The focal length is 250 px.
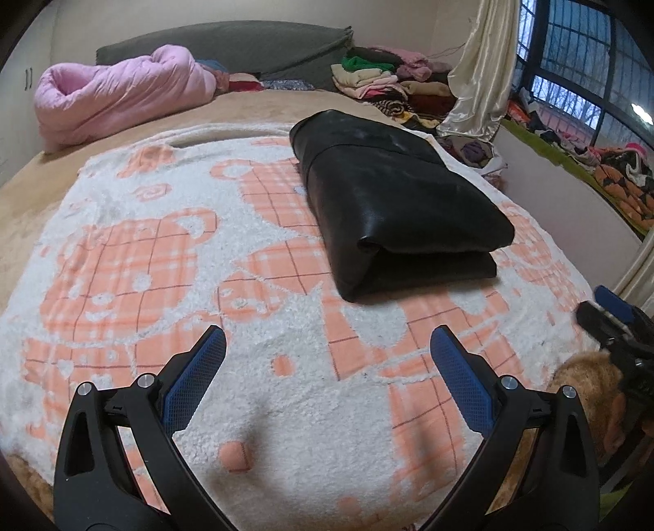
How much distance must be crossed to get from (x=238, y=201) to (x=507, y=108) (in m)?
2.143

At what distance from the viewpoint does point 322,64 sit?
1566mm

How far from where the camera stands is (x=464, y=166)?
619mm

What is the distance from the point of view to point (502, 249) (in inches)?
12.93

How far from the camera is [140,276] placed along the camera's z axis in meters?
0.198

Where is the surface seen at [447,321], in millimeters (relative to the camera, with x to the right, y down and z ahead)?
(120, 61, 224)

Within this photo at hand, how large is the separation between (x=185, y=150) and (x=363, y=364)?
0.501m

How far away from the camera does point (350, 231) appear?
7.61 inches

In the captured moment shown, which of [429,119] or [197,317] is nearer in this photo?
[197,317]

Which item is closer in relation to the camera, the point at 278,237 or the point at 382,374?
the point at 382,374

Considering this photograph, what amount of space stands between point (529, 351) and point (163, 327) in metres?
0.374

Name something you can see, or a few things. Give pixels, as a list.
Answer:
- rolled pink quilt (119, 94)

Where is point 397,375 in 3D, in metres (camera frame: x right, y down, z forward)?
(0.054, 0.091, 0.176)

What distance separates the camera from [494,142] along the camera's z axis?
4.868ft

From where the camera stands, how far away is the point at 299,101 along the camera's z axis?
1.063 m

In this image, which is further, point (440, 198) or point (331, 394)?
point (440, 198)

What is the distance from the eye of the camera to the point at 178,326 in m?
0.172

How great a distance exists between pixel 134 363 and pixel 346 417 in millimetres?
163
